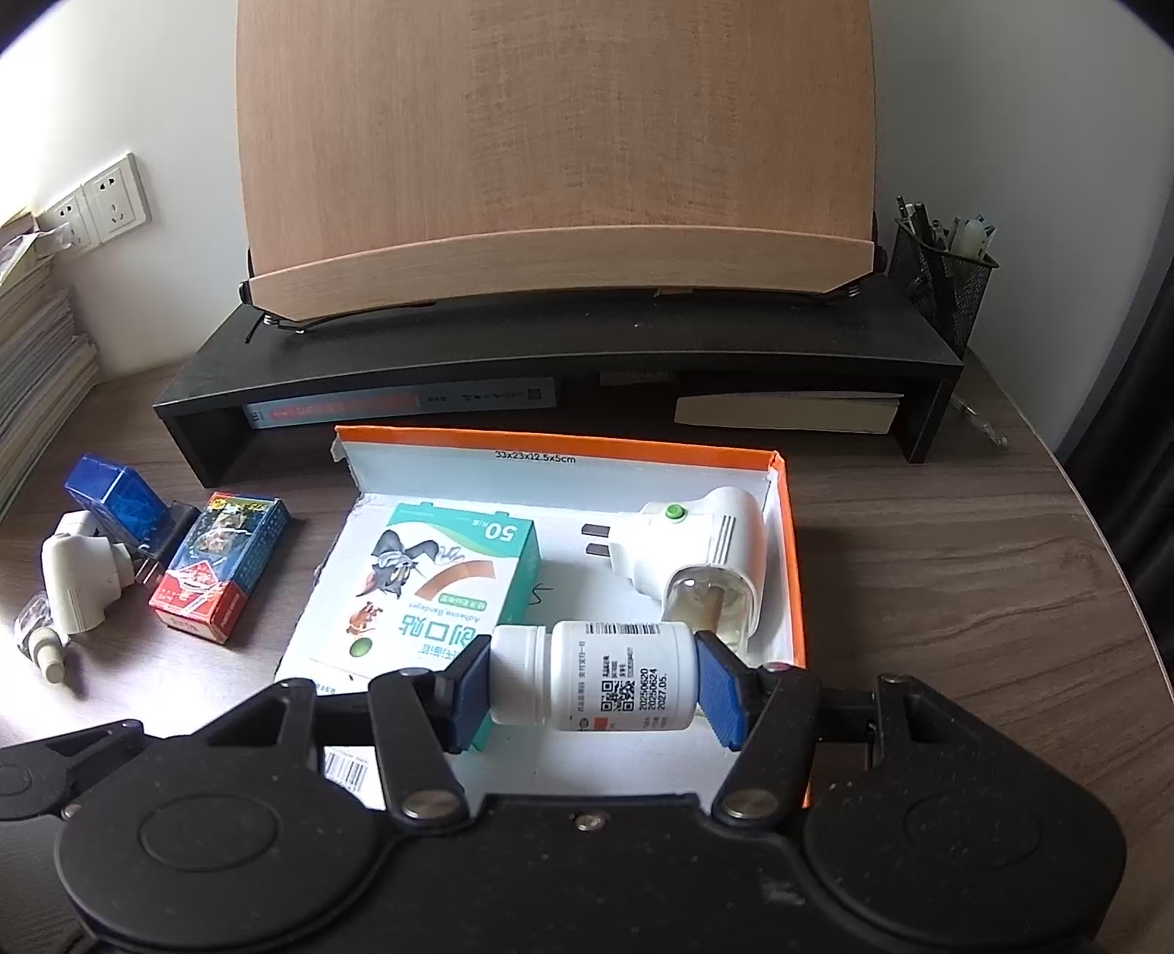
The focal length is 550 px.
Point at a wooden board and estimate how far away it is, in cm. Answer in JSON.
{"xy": [397, 124], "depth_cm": 23.7}
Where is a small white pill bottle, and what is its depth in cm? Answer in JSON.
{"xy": [577, 677], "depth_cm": 12.5}
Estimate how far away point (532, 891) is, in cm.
4.4
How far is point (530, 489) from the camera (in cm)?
27.5
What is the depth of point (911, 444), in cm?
29.8
